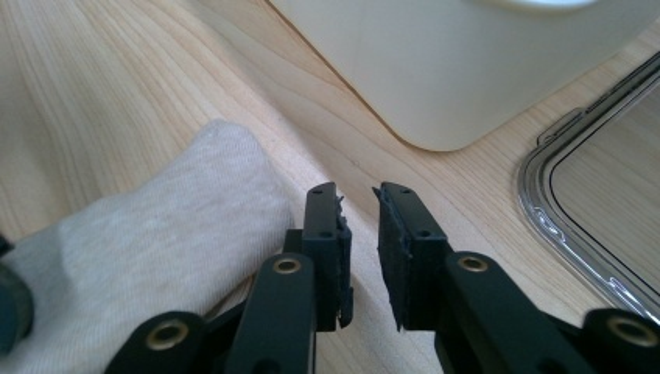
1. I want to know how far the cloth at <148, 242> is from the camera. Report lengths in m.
approx. 0.095 m
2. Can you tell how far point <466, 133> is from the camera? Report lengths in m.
approx. 0.139 m
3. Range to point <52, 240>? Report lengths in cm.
approx. 9.1 cm
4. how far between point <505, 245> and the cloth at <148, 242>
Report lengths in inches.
approx. 5.1 in
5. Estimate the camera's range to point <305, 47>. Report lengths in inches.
approx. 7.3 in
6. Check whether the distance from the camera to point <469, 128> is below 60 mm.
no
